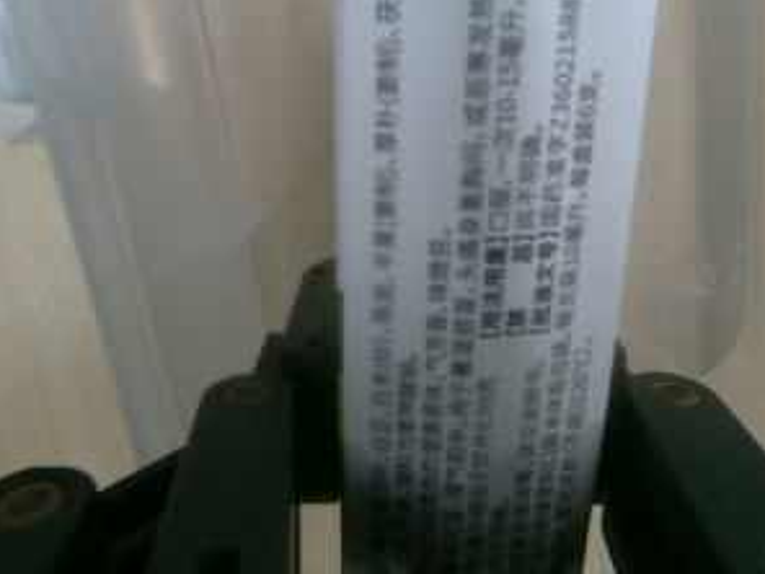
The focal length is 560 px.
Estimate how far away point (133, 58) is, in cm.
18.1
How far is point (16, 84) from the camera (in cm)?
18.1
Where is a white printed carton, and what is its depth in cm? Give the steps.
Pixel: (500, 213)
Edges: (339, 263), (624, 263)
Span in the image = 624 - 339 = 285 px
Physical span ≈ 3.2 cm
Depth = focal length × physical span / span in the image = 560 × 3.2 / 285 = 6.3 cm
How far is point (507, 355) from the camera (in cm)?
6.3
